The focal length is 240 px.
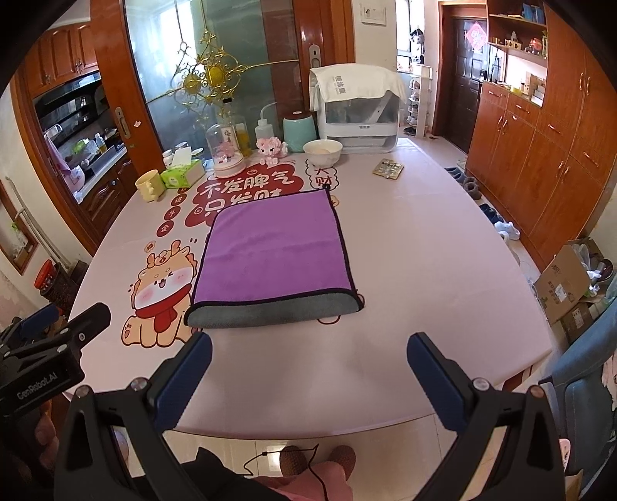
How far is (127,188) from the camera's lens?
1447 mm

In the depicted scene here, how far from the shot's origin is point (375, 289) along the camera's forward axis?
0.389 m

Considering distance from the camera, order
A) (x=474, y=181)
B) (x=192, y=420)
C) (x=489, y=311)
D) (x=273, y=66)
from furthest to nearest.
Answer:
(x=474, y=181) → (x=273, y=66) → (x=489, y=311) → (x=192, y=420)

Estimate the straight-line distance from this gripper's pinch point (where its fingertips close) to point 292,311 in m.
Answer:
0.238

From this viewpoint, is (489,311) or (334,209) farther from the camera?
(334,209)

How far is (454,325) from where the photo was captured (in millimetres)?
329

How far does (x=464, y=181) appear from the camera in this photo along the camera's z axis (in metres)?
1.747

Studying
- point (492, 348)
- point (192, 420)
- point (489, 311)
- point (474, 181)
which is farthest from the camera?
point (474, 181)

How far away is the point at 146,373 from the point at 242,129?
2.508 feet

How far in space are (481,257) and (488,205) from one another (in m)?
1.804

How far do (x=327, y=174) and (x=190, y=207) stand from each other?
407 millimetres

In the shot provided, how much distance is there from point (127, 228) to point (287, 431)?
0.735m

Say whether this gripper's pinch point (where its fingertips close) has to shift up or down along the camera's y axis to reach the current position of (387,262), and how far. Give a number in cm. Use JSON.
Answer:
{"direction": "up", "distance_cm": 4.1}

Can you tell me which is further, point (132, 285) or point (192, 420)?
point (132, 285)

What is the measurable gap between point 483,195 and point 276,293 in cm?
225.8

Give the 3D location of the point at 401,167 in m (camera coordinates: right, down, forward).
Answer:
(0.278, -0.295, 0.632)

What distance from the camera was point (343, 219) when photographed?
50.7cm

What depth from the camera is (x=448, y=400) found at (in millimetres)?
69

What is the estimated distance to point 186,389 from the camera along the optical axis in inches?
3.15

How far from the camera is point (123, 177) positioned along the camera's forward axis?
137.5 centimetres

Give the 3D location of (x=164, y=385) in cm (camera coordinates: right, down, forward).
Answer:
(-5.4, 4.5, 6.7)

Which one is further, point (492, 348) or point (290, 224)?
point (290, 224)

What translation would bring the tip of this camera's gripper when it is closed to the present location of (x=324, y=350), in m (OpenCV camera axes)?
(0.021, 0.091, 0.201)

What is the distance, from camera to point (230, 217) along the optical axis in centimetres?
53.8

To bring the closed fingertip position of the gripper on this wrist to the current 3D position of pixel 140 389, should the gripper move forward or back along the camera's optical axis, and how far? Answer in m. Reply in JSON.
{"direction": "back", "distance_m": 0.068}

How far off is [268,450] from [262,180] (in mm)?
1054

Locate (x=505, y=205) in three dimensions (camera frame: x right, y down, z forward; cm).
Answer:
(169.3, -50.7, 146.5)
